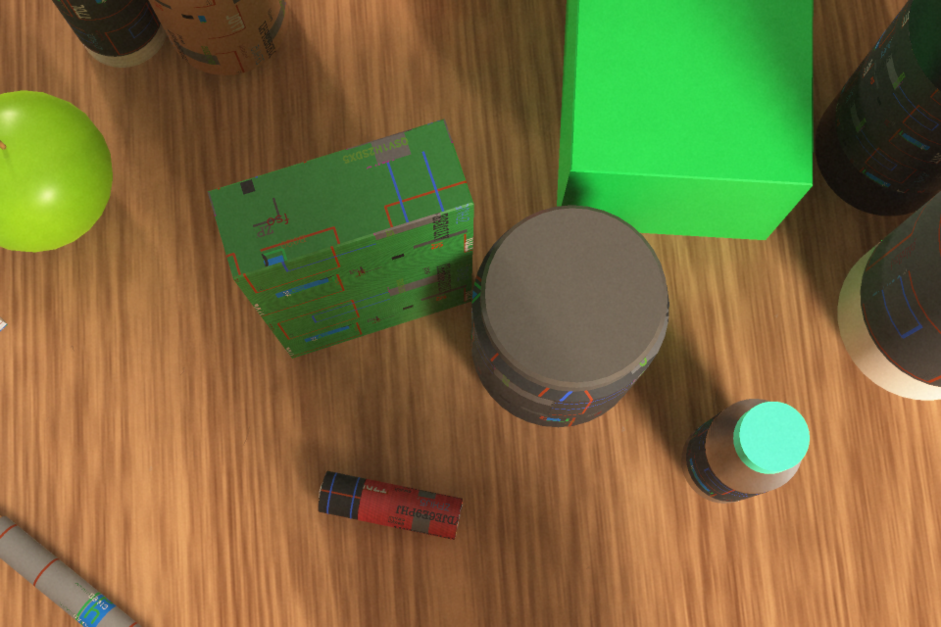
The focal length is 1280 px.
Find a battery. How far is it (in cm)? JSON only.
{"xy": [389, 505], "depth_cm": 63.3}
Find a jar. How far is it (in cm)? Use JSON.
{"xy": [567, 314], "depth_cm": 55.5}
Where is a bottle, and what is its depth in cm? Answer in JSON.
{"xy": [745, 451], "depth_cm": 54.7}
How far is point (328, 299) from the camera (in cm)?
57.5
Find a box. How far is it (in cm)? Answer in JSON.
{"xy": [352, 238], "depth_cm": 50.1}
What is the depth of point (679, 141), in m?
0.594
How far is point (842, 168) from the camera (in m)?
0.664
